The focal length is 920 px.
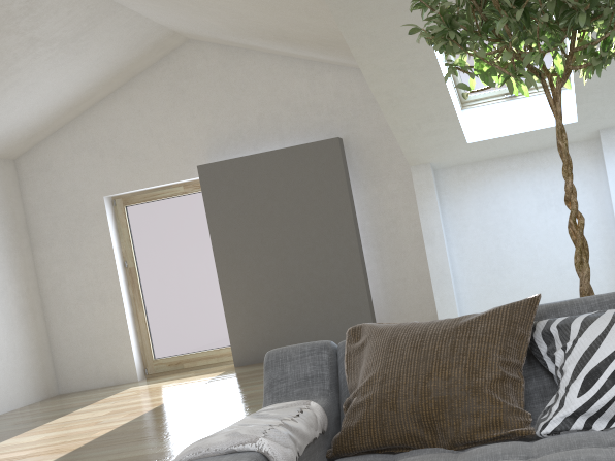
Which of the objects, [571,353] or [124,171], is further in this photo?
[124,171]

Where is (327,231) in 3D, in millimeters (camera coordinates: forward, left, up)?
(9896, -220, -12)

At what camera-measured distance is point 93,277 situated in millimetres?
10971

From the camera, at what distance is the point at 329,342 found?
2605mm

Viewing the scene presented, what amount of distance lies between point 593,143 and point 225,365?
15.9 feet

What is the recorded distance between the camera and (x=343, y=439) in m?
2.29

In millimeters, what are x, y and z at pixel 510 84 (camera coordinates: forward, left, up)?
(2941, -657, 478)

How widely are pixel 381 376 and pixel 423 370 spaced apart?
0.39 ft

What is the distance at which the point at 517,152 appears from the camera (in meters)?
8.80

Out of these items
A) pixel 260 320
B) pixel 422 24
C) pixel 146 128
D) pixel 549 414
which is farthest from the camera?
pixel 146 128

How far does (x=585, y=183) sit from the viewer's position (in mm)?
8650

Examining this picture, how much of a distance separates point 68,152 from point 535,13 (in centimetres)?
908

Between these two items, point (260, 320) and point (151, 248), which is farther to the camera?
point (151, 248)

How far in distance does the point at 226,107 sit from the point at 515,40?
320 inches

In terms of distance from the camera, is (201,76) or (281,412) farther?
(201,76)

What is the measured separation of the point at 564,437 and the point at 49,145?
388 inches

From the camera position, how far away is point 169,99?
1071cm

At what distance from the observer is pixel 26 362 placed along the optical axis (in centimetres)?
1062

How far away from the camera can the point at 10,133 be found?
34.4 feet

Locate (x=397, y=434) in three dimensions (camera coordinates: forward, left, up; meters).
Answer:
(2.23, -0.22, -0.50)

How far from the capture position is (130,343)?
10.9 meters

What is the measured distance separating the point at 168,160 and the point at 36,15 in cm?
260

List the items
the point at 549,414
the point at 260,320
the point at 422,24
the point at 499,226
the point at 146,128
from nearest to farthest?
the point at 549,414, the point at 422,24, the point at 499,226, the point at 260,320, the point at 146,128
